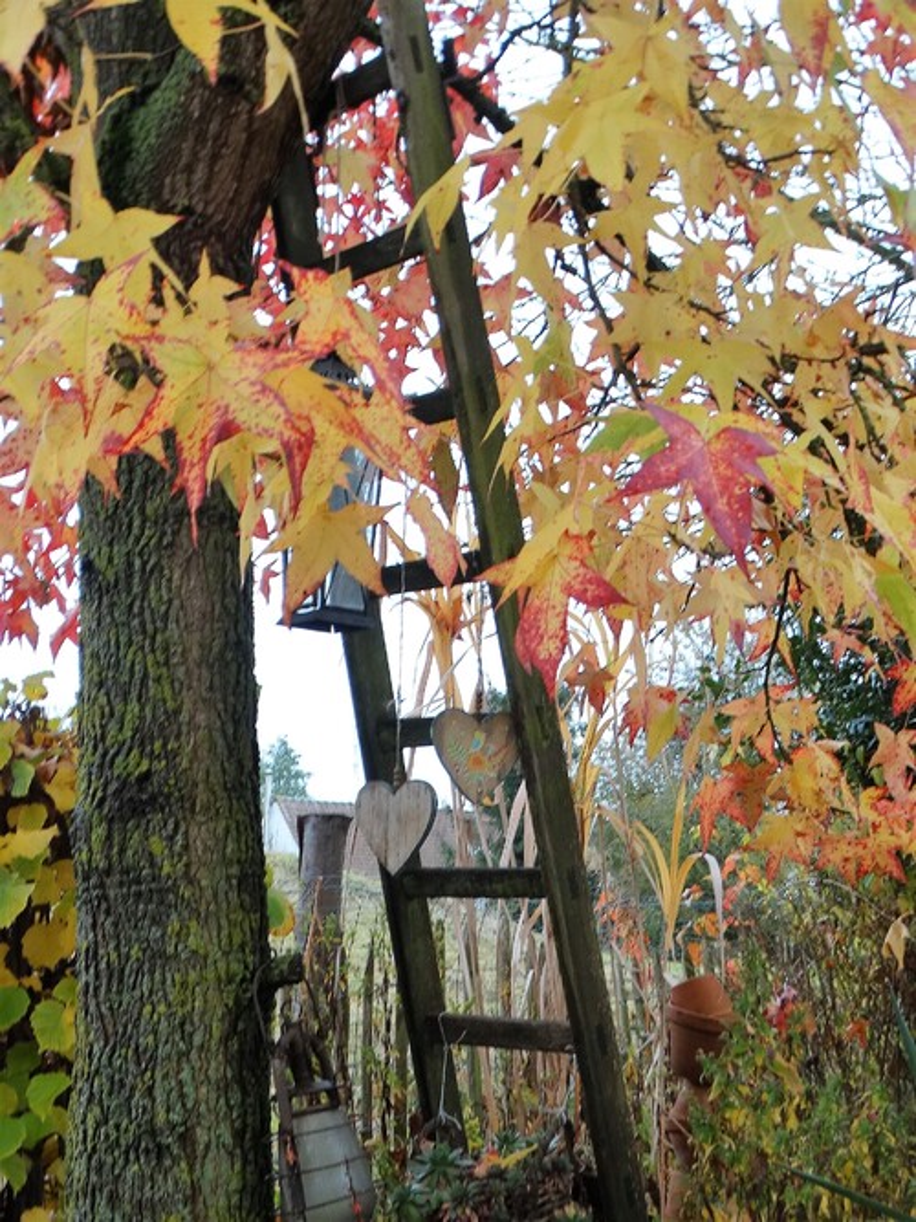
(1) Give me the width of the hanging wooden heart at (394, 819), please.
Solution: 0.13 meters
(2) What's the range from the camera to the hanging wooden heart at (394, 819)?
Solution: 2.66 meters
(3) Tell me how far into the scene the metal lantern at (341, 583) sits, measured from the camera.
Solution: 2.65 meters
(4) What distance is the ladder side rail at (376, 748) from the camera at?
Solution: 2.79 meters
(5) depth of the hanging ornament string at (400, 665)
Solution: 2.73 meters
(6) Roughly how far is the hanging ornament string at (400, 665) from the hanging wooden heart at (394, 819) in the actual scene?
Solution: 0.23 meters
